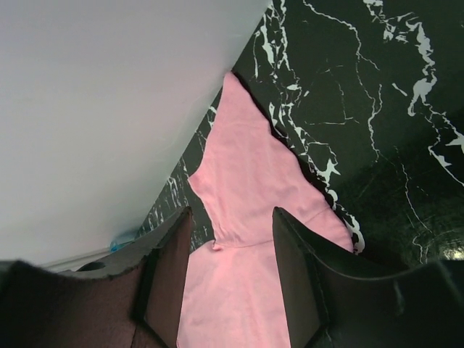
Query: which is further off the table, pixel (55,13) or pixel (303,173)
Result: Pixel (55,13)
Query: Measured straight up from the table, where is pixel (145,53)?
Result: 96 mm
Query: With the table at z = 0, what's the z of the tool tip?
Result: 101 mm
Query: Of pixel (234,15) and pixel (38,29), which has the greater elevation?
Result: Pixel (38,29)
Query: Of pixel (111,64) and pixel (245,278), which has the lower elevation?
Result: Pixel (245,278)
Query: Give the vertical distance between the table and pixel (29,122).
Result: 194 mm
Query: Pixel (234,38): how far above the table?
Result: 15 mm
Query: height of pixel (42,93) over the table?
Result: 178 mm
